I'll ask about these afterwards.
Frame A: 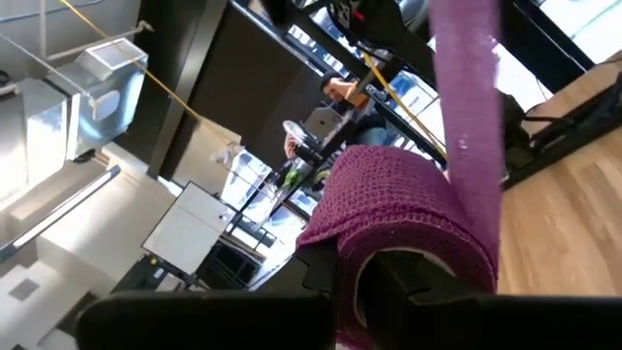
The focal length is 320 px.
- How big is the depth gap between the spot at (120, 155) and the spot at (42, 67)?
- By about 1.8 metres.
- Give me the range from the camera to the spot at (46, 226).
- Looks like 3.0 metres.
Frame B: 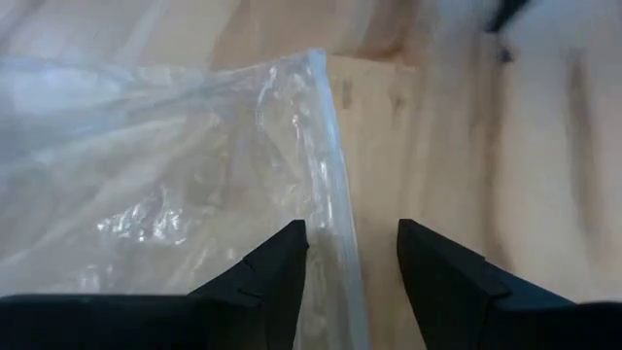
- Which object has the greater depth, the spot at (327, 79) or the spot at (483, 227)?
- The spot at (327, 79).
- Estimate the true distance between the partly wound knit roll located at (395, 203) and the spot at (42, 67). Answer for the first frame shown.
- It comes to 3.5 metres.
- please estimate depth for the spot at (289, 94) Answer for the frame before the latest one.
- Looks like 3.4 metres.
